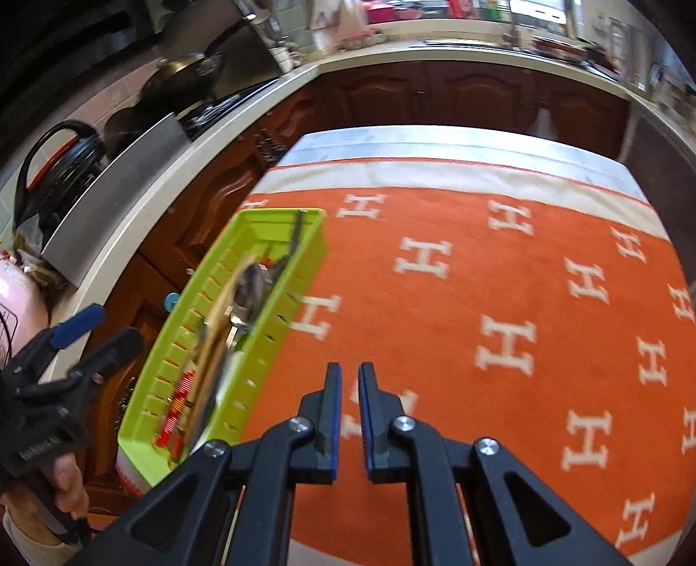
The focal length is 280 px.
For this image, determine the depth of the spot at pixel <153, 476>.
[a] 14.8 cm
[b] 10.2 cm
a
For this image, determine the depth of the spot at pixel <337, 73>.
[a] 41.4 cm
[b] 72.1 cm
b
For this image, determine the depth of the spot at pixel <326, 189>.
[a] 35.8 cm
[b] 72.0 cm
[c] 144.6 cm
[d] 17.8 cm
a
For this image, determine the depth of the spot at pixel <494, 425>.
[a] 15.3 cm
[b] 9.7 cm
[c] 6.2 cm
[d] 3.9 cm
a
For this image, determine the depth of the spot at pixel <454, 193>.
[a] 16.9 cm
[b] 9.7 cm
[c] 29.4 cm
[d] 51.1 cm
c
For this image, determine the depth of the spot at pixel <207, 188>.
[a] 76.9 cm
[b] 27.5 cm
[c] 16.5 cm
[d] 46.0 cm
d
